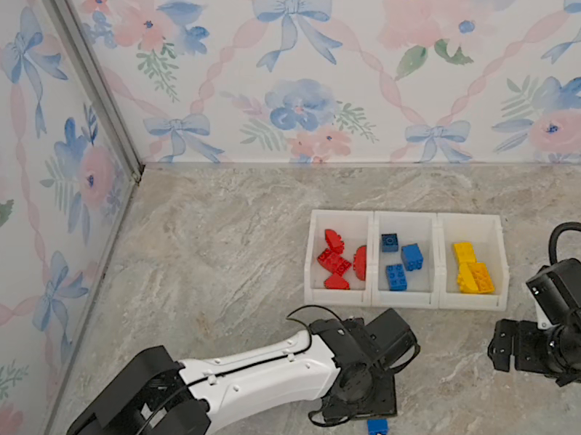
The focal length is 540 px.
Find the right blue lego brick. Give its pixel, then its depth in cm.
(412, 254), 105.2 cm
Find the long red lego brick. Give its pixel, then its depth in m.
(332, 258), 1.051 m
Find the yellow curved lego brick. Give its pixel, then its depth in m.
(485, 285), 1.011 m
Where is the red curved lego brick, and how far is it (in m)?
(335, 247), 1.069 m
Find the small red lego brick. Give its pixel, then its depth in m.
(337, 282), 1.032 m
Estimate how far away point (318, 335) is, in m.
0.614
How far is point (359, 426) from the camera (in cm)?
87.0
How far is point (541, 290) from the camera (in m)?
0.627
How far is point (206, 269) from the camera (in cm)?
106.0
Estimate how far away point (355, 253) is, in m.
1.055
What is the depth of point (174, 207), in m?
1.158
